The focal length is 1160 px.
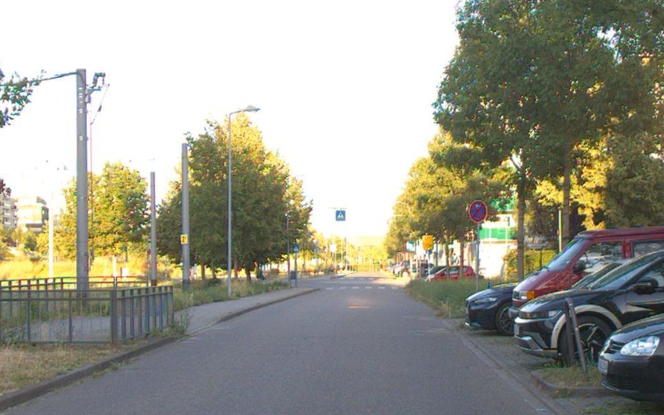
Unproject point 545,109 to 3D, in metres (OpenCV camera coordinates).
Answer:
(4.97, -2.17, 26.85)

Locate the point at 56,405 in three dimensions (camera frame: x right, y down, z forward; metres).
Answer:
(-3.06, 2.10, 12.92)

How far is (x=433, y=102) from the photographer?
118 ft

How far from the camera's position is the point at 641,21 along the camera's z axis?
1584cm

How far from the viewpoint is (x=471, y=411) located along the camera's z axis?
1185cm

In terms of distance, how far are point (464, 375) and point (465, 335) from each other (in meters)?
8.34

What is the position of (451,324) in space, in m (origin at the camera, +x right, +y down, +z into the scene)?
(2.90, 2.71, 27.94)

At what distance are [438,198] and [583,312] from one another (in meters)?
42.8

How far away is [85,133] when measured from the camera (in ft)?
105

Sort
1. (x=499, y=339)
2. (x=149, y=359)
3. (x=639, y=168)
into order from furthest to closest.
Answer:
(x=639, y=168), (x=499, y=339), (x=149, y=359)

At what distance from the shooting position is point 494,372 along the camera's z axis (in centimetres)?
1599

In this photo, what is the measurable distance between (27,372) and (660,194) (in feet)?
165

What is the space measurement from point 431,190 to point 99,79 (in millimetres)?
28972

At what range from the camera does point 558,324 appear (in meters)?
15.4

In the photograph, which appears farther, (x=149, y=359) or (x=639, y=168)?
(x=639, y=168)

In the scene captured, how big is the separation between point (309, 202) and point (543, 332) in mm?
63651

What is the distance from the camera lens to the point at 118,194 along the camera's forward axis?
7998cm

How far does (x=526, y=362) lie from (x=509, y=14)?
10.9 metres

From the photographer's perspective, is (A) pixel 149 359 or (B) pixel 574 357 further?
(A) pixel 149 359

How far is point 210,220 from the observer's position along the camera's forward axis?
6147 centimetres

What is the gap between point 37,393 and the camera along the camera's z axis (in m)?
13.9

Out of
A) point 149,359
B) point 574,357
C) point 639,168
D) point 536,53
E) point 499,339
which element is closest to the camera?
point 574,357

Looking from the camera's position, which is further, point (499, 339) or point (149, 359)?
point (499, 339)
